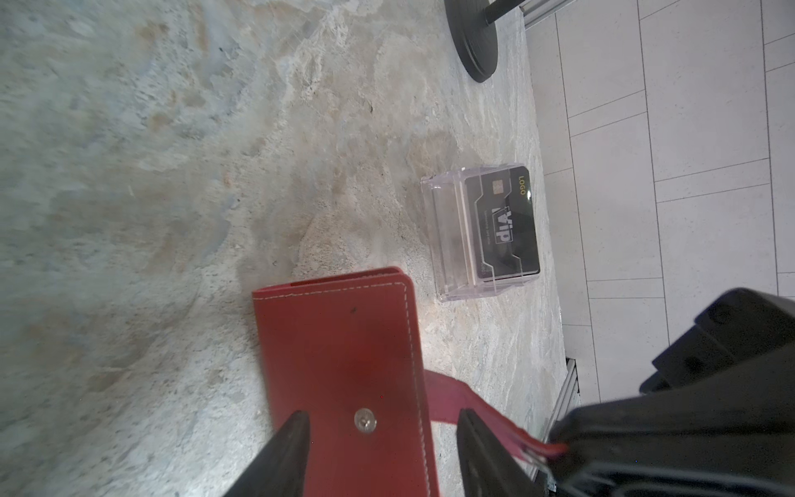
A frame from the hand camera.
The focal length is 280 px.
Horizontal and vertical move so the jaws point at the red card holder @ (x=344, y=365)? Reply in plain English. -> Go 1.5 cm to the left and 0.2 cm up.
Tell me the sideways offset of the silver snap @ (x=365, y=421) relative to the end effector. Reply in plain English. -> From here, 0.7 cm to the left.
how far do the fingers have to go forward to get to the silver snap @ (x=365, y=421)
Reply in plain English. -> I'd say 1.1 cm.
